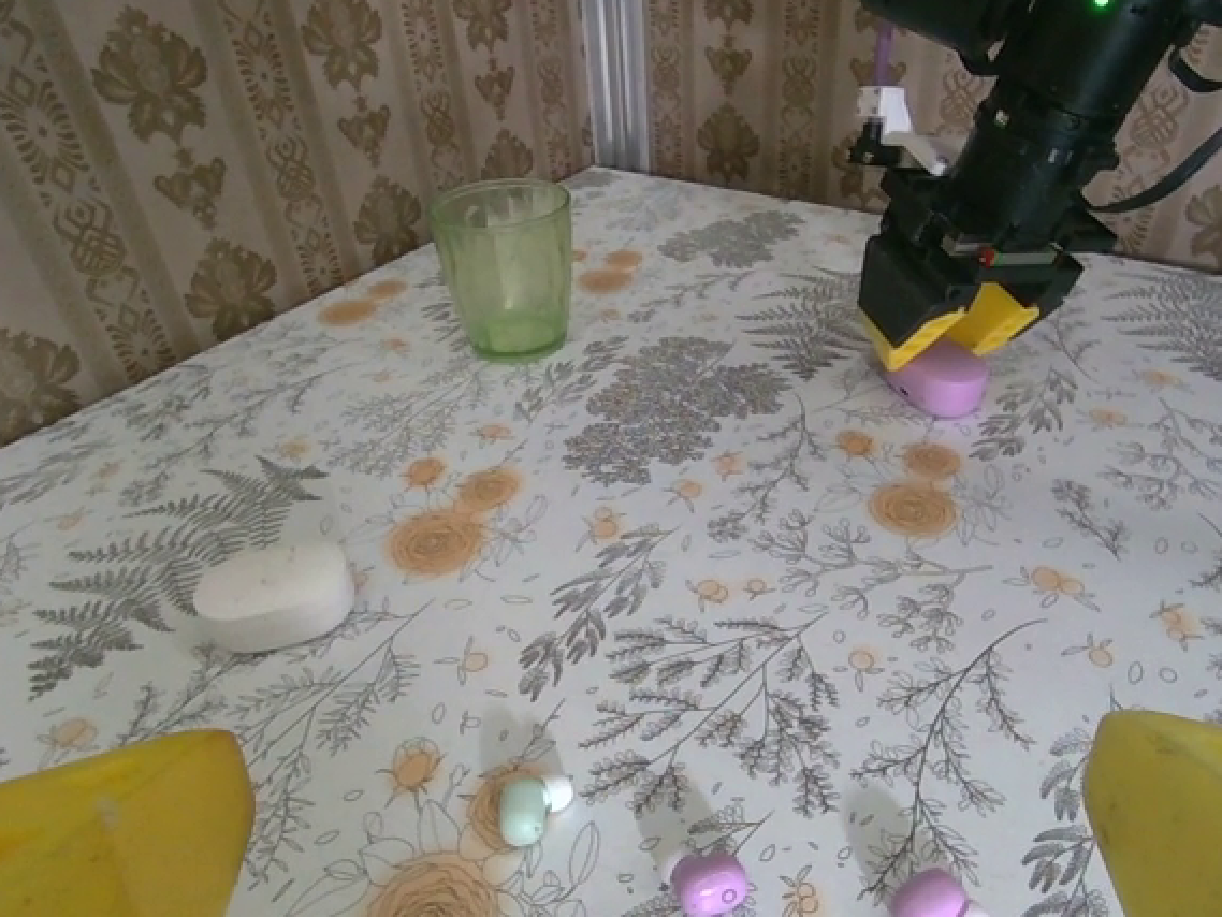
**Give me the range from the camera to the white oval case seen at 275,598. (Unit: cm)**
32.4

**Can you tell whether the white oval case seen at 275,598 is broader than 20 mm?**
Yes

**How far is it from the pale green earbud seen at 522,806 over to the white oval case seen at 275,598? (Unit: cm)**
13.5

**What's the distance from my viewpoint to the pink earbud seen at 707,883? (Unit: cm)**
23.8

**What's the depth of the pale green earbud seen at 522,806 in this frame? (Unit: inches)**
10.3

